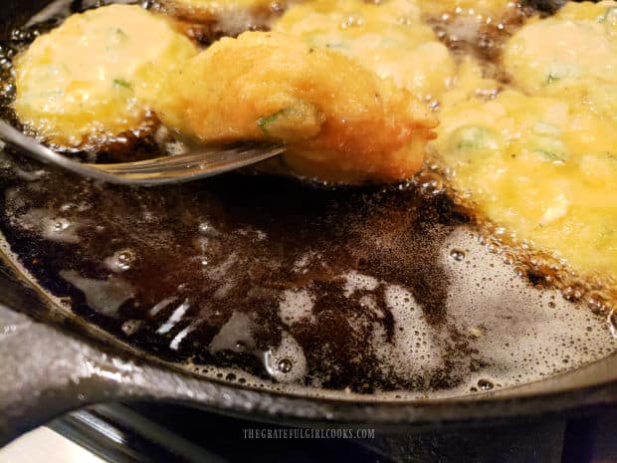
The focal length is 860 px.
the golden brown fritter near (x=301, y=108) major axis length (inches) = 2.8
camera-to-golden brown fritter near (x=301, y=108) distance (inches) = 8.8
